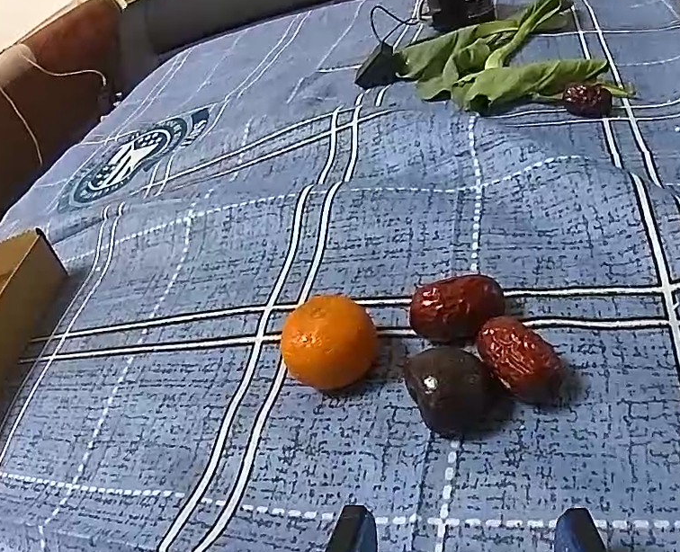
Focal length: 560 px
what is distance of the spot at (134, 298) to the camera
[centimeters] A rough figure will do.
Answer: about 28 cm
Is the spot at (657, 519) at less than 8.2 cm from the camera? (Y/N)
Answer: N
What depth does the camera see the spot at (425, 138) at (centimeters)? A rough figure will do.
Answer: about 27 cm
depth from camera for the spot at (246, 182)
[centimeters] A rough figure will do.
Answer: about 32 cm
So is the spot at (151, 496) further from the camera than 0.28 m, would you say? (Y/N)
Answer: N
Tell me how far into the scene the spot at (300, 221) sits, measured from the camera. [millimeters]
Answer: about 260 mm
